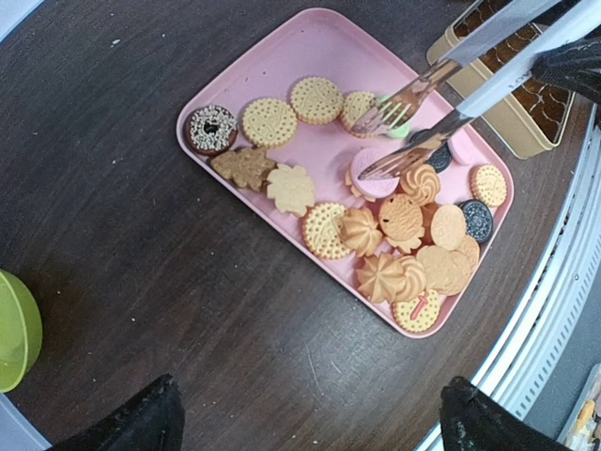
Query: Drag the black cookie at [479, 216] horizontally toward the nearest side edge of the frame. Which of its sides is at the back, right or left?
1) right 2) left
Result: 2
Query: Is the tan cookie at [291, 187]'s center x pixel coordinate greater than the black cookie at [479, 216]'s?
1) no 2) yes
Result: 1
